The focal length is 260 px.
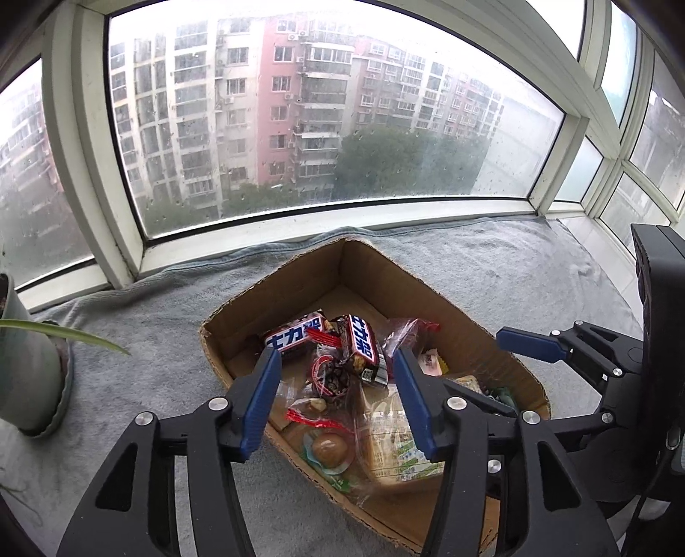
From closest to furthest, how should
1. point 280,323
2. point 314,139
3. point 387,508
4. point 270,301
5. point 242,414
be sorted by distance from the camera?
point 242,414, point 387,508, point 270,301, point 280,323, point 314,139

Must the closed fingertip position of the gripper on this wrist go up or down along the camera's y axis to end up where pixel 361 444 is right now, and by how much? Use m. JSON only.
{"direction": "down", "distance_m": 0.073}

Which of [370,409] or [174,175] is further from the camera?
[174,175]

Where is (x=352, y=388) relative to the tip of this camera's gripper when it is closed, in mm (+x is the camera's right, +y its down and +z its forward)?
(11, 40, 50)

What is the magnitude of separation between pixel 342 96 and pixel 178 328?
0.994 ft

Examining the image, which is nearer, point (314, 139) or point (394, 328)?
point (394, 328)

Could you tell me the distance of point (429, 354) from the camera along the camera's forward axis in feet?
0.745

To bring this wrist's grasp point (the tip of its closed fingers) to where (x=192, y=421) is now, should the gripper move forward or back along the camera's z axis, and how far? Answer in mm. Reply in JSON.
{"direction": "back", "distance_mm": 67}

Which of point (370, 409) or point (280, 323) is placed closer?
point (370, 409)

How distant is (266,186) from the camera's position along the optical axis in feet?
0.967

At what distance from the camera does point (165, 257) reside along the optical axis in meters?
0.263

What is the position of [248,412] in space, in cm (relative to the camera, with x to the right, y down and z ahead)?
(-2.8, 4.0, 7.3)

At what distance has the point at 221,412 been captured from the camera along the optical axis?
0.070 meters

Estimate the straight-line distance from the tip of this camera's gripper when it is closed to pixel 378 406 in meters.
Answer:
0.070

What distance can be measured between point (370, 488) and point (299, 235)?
0.278 m

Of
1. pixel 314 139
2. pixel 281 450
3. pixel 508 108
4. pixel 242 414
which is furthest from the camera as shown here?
pixel 508 108

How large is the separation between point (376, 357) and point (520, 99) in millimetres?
510

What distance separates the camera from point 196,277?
269mm

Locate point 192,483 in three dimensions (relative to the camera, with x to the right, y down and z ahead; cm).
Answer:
(-3.4, 4.6, 4.1)

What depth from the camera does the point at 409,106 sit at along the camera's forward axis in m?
0.277

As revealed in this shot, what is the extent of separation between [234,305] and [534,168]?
0.701 metres

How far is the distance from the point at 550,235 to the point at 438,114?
0.455m

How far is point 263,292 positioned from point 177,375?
4.48 inches

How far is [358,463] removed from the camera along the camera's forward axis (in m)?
0.151

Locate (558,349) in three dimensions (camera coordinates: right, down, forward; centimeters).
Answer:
(14.8, 4.3, 12.7)

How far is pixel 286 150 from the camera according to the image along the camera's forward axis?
27.1 cm

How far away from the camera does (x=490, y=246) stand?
0.396 metres
